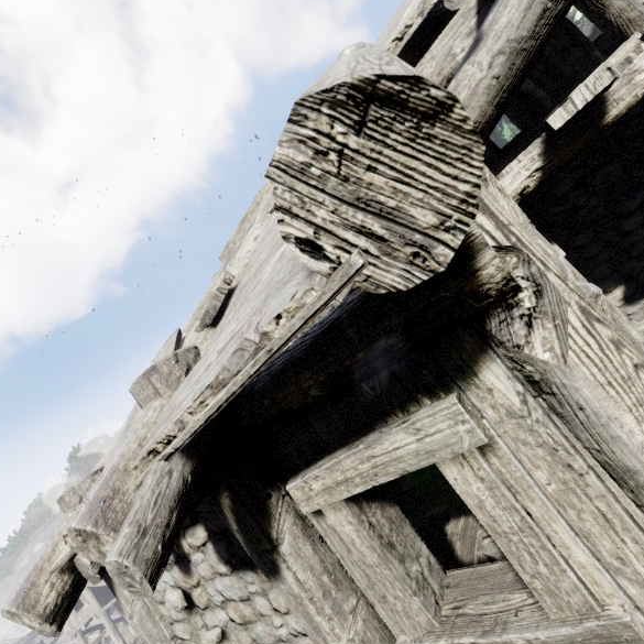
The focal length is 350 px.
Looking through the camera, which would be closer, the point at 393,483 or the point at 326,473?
the point at 326,473

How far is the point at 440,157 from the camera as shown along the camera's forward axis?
837 millimetres

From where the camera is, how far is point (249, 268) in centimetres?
321

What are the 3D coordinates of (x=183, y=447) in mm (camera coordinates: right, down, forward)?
(-713, 644, 1819)

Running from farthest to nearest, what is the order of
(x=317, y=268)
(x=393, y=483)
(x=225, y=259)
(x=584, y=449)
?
(x=225, y=259) > (x=393, y=483) > (x=584, y=449) > (x=317, y=268)

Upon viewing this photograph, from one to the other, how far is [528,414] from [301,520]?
1650mm

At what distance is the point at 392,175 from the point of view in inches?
34.6

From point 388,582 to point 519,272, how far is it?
6.73ft

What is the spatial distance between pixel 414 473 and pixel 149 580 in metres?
5.81

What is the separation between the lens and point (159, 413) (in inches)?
89.6

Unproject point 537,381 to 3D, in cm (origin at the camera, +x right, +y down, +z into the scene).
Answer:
(90, 25, 146)

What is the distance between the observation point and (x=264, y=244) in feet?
10.4

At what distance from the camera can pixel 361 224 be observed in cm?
96

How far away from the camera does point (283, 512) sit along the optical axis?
2377 mm

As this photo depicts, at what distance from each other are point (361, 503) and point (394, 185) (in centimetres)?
208

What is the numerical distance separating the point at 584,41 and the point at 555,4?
195 inches

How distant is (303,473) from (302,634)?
53.9 inches

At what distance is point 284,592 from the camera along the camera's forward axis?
7.60 ft

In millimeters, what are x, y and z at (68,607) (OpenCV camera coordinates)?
(-2366, 2663, 3317)

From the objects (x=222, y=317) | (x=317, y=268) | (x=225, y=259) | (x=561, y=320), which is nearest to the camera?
(x=317, y=268)

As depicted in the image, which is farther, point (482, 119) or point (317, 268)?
point (482, 119)

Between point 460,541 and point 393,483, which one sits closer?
point 460,541

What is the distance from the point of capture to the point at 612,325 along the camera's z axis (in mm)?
1411
